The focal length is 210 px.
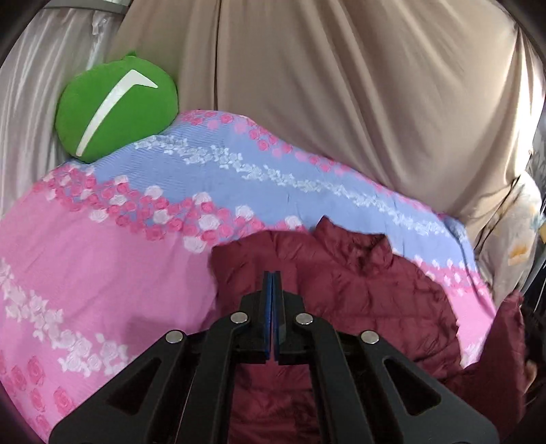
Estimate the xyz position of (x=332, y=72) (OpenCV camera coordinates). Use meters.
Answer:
(0.149, -0.370, 0.408)

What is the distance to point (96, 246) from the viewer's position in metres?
0.25

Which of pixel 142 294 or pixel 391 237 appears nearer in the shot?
pixel 142 294

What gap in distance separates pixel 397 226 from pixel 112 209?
70.7cm

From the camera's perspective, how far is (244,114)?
21.48 inches

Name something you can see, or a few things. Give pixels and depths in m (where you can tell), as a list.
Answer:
- round green cushion (116, 109): 0.342 m
- dark red quilted jacket (357, 289)

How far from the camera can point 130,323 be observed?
7.70 inches

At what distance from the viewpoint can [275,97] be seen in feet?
1.62

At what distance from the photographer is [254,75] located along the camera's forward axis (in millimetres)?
452

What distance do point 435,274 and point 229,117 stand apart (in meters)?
0.74

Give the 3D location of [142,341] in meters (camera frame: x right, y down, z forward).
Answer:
(-0.154, 0.141, 0.186)

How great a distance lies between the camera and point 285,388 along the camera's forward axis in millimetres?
183

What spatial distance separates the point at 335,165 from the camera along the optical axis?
24.37 inches

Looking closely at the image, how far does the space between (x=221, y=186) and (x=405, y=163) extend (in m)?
0.57

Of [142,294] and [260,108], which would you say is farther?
[260,108]

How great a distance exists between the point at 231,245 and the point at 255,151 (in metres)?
0.31

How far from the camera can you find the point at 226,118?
0.51 meters

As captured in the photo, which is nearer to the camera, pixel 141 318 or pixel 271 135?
pixel 141 318
